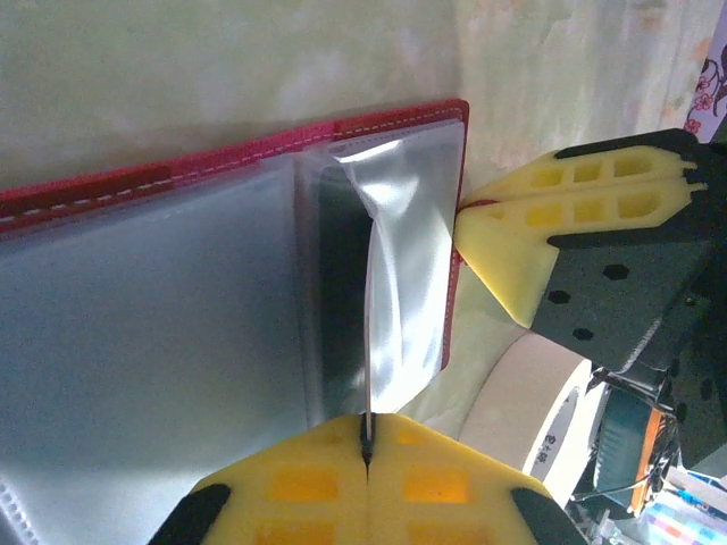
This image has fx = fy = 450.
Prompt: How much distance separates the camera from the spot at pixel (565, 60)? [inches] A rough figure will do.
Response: approximately 8 in

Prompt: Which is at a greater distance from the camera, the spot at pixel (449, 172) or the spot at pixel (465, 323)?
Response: the spot at pixel (465, 323)

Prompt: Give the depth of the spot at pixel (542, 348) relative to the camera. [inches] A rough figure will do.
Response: approximately 10 in

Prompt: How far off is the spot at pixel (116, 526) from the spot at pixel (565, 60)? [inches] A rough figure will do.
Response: approximately 9 in

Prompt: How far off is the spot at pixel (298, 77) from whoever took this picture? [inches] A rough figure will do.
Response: approximately 4 in

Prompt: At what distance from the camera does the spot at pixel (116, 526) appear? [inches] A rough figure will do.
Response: approximately 4 in

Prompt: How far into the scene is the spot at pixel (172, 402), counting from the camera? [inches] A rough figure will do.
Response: approximately 4 in

